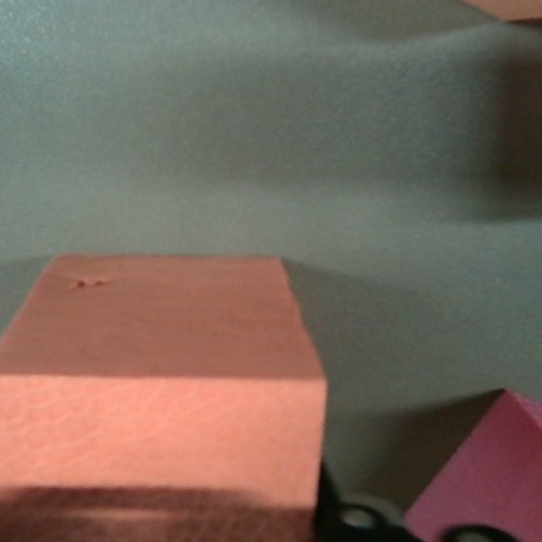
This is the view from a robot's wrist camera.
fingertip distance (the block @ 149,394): 7 centimeters
